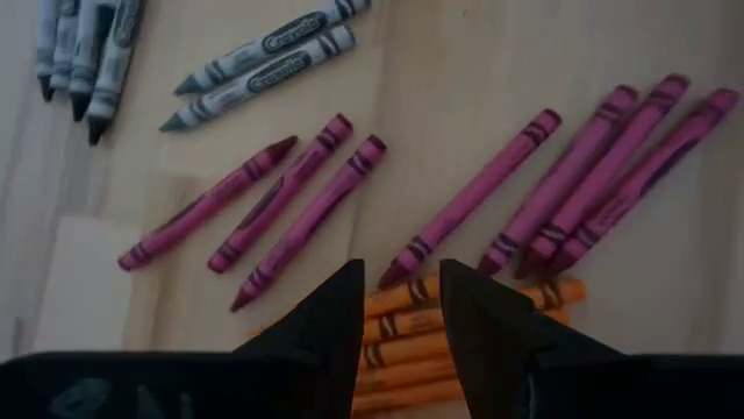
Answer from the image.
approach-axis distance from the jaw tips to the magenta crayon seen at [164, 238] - 46mm
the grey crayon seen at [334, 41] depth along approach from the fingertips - 68mm
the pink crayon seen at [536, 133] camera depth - 141mm
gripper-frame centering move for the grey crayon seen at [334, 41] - Left by 26mm / up by 69mm
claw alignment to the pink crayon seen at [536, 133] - Right by 51mm / up by 35mm
